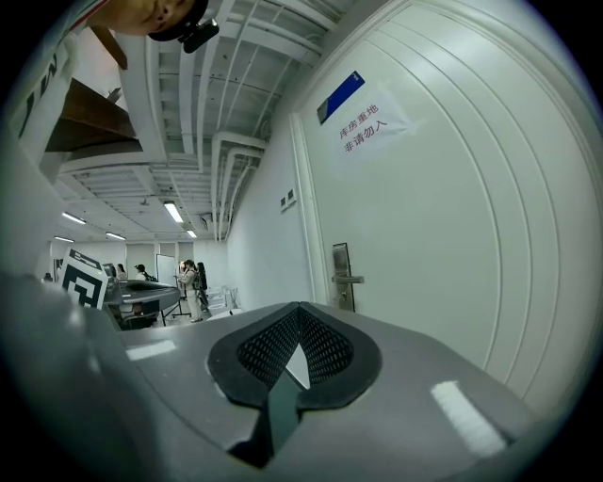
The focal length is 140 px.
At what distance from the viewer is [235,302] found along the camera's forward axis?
3.118 m

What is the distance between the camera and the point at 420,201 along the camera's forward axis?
288 mm

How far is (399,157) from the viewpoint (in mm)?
317

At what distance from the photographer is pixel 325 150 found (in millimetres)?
565

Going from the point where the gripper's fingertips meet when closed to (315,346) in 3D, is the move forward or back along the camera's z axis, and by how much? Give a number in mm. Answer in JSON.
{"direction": "back", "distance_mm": 24}

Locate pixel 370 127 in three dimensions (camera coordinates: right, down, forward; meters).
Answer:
(0.232, -0.368, 0.374)

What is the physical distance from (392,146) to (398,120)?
8.7 cm

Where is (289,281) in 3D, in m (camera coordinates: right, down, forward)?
(-0.071, 0.276, 0.899)

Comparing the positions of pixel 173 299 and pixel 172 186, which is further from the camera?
pixel 172 186

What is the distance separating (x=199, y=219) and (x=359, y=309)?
11.917 feet

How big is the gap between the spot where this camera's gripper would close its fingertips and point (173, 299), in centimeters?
22.2

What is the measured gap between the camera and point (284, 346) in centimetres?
8.5

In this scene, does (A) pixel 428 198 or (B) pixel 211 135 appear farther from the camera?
(B) pixel 211 135

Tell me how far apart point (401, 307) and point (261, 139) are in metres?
1.566

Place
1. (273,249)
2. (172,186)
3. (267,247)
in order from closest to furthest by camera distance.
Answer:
(273,249) < (267,247) < (172,186)

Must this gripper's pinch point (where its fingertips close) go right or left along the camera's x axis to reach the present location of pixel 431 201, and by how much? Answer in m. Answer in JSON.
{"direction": "right", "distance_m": 0.320}

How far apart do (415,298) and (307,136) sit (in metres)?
0.836

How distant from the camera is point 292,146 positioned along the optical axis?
2.516 ft

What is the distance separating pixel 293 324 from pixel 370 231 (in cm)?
40.4

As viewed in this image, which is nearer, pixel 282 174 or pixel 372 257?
pixel 372 257

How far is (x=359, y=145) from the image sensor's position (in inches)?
16.60

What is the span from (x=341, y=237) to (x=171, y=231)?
4420mm

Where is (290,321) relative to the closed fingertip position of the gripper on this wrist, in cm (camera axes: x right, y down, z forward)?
(0.0, 0.6, -1.4)

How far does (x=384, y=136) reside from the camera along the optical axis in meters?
0.342

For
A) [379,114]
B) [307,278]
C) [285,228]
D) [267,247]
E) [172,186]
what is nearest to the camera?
[379,114]

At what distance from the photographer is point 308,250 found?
67.2 cm

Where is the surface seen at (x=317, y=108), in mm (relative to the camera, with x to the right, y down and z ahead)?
(88, -665, 577)
